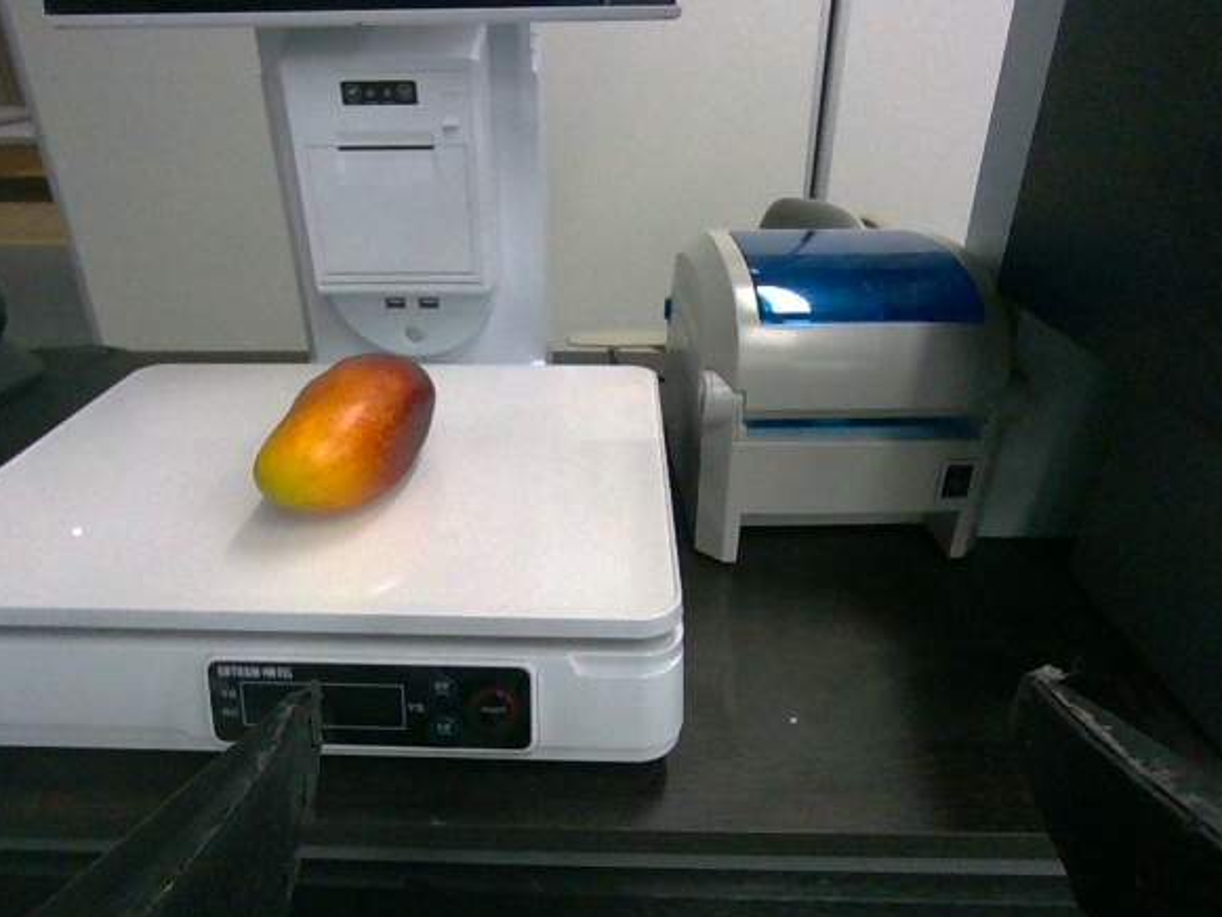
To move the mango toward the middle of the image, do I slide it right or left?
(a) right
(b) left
a
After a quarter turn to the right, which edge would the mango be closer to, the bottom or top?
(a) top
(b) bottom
a
